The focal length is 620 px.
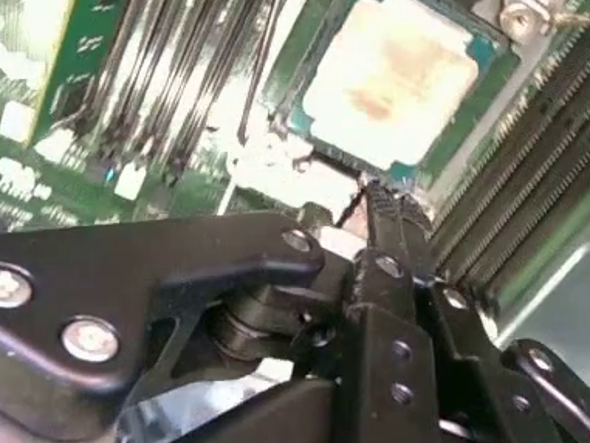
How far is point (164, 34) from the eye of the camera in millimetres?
186

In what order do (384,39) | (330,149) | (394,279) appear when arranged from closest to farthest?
1. (394,279)
2. (384,39)
3. (330,149)

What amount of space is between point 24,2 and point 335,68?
3.60 inches

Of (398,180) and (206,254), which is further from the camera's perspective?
(398,180)

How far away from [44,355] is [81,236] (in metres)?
0.03

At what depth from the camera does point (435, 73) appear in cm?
18.3

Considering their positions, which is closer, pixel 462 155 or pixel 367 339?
pixel 367 339

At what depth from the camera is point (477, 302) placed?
8.82 inches

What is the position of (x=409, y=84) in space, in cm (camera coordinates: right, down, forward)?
(3.5, -4.1, 18.5)

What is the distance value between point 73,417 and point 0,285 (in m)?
0.02

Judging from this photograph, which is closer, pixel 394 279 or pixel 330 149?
pixel 394 279

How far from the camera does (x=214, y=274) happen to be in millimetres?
96

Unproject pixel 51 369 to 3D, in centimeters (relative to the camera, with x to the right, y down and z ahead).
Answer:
(-2.5, 1.5, 6.5)

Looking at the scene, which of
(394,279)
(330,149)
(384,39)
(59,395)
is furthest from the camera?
(330,149)

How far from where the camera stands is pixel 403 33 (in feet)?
0.58

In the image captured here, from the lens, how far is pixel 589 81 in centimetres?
18.9

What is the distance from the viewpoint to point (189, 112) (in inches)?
7.80

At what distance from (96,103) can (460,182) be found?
12.0 centimetres

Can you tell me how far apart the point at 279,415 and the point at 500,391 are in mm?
37

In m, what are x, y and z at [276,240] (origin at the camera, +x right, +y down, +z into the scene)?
(-0.003, 0.004, 0.113)

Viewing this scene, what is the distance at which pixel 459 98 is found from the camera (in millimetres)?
187

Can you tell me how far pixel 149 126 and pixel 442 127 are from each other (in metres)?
0.09

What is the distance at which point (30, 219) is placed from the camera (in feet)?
0.73
